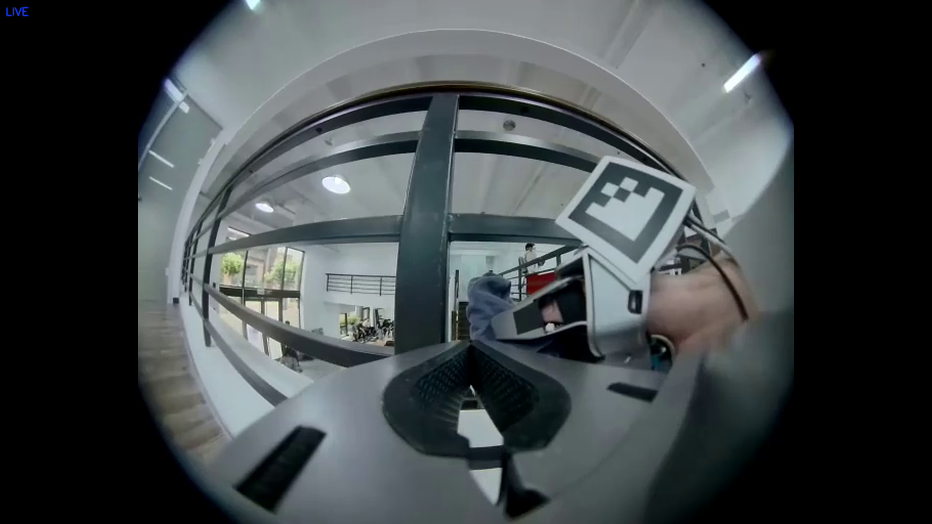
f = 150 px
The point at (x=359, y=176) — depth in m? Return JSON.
{"result_m": 3.60}
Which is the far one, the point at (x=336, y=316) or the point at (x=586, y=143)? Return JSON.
{"result": "point at (x=336, y=316)"}
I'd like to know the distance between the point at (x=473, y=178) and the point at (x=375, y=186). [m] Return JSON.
{"result_m": 3.12}
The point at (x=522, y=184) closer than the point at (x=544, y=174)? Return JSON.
{"result": false}
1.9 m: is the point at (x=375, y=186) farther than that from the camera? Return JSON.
{"result": true}
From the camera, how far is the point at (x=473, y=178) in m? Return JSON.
{"result_m": 4.25}
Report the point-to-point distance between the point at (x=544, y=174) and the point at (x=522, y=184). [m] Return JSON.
{"result_m": 0.83}
